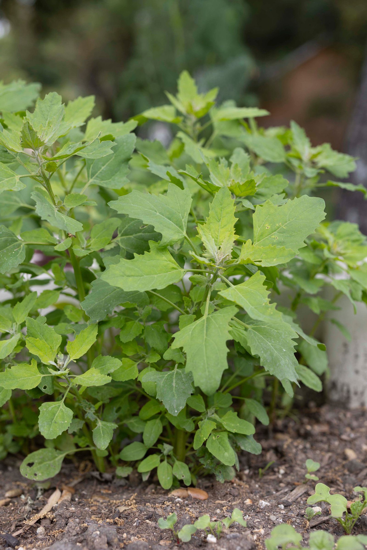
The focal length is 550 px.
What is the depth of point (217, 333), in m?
0.39
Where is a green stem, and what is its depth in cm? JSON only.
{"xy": [168, 302], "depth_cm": 45.5}
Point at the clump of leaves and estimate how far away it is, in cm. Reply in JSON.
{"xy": [202, 524], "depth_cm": 38.9}
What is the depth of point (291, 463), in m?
0.56
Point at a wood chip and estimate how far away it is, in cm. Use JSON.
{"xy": [46, 507], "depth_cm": 47.3}
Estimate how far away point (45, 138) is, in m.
0.44
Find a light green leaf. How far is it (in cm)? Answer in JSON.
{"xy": [206, 347], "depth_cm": 38.6}
